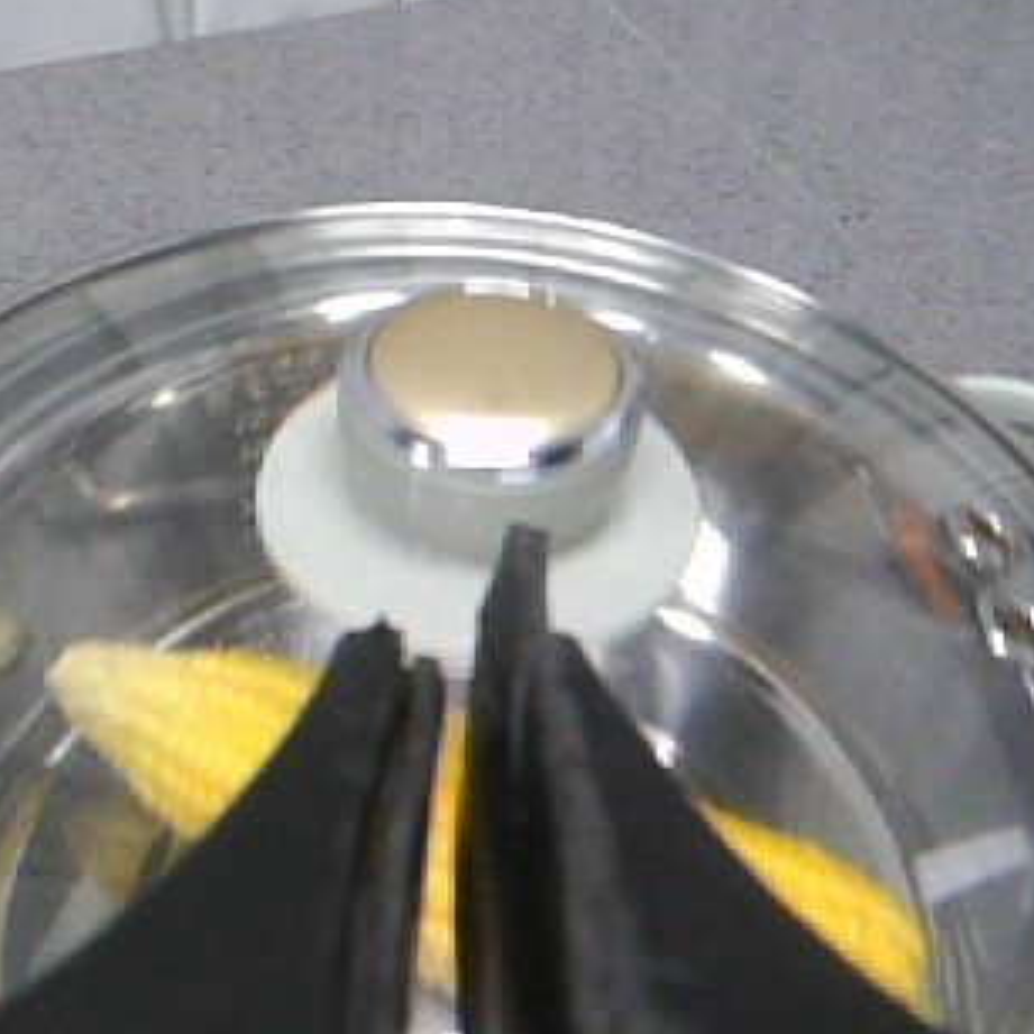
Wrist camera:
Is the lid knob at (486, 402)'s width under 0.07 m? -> Yep.
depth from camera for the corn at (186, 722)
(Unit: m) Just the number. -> 0.329
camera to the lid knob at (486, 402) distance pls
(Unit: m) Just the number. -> 0.235
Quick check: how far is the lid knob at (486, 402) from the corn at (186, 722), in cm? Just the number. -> 12.9
